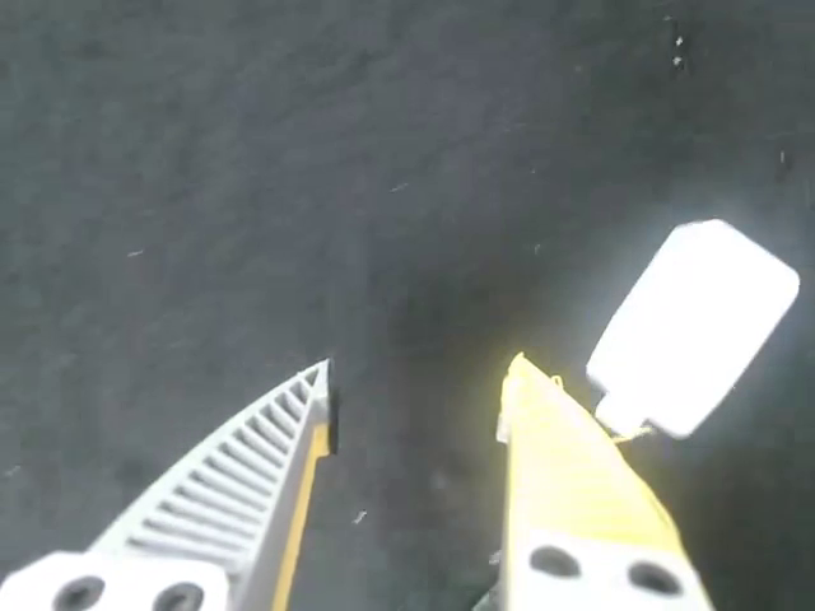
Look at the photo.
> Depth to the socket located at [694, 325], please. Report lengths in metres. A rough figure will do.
Along the camera's viewing axis, the socket located at [694, 325] is 0.15 metres out.
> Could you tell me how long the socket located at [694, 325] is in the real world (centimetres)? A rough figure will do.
In the real world, the longest dimension of the socket located at [694, 325] is about 6 centimetres.
